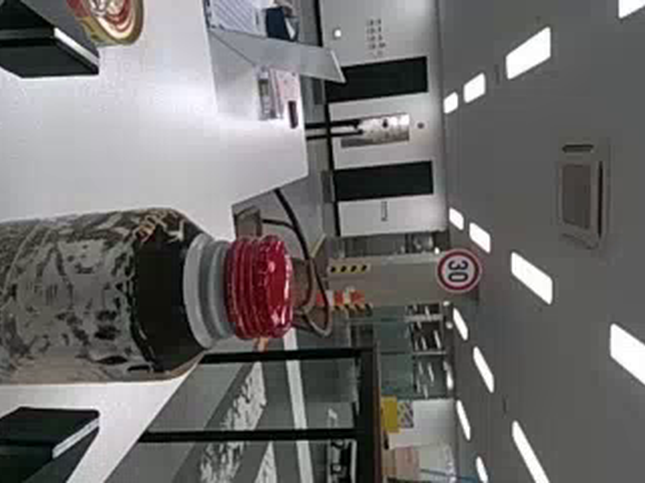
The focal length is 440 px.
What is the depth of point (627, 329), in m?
2.906
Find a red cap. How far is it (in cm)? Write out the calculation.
Location: (259, 272)
Edges: (259, 240), (259, 337)
Size in the image = 337 − 240 = 97 px
Physical size ≈ 3.6 cm
Distance = focal length × physical size / size in the image = 440 × 3.6 / 97 = 16.3 cm
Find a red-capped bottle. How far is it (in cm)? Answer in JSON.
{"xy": [95, 296], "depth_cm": 14.2}
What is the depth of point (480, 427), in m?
6.092
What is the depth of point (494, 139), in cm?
526.9
